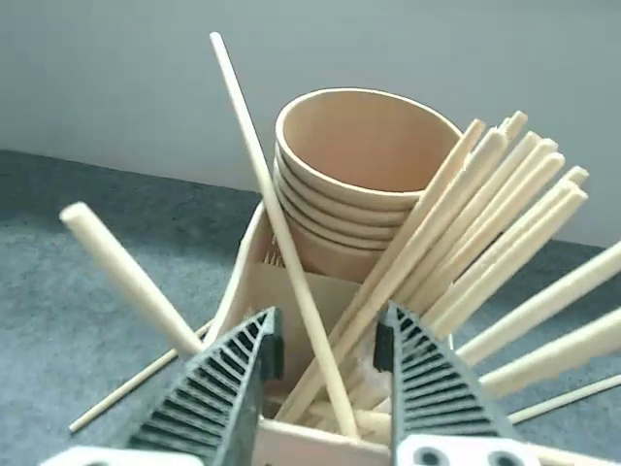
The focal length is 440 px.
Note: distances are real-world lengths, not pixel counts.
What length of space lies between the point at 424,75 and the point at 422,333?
27.5 cm

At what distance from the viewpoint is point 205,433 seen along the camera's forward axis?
0.272ft

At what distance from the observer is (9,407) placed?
0.921 ft

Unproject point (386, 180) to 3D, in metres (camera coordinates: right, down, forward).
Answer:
(0.031, -0.026, 0.209)

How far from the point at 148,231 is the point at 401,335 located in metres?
0.355

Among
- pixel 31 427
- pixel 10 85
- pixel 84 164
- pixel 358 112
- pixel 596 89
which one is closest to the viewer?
pixel 358 112

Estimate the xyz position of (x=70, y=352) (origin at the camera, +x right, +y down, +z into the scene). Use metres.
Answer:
(-0.179, 0.085, 0.314)

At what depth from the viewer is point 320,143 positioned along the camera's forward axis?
19.9cm

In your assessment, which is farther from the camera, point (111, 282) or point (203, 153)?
point (203, 153)

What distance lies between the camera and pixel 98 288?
0.362 meters

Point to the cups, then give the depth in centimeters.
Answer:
(369, 154), 20.6 centimeters

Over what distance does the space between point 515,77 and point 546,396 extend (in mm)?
227

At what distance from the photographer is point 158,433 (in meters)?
0.082

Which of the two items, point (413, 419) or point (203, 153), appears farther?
point (203, 153)

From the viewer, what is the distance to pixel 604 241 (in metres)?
0.398

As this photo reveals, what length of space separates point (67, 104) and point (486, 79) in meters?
0.386

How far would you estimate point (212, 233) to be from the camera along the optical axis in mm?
415

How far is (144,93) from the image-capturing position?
0.404m
